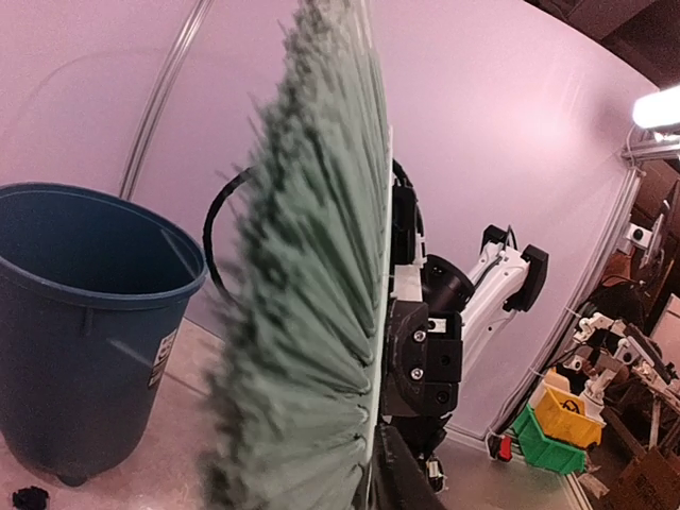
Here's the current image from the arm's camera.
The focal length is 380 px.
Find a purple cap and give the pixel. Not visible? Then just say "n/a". n/a
Where in the image can you see the blue bin? Not visible? Then just say "n/a". 74,351
By how much, and which way, is the small pale label at 163,357 off to the side of the gripper? A rough figure will do. Write numbers in words. Not visible? Then just say "n/a". Seventeen centimetres left.
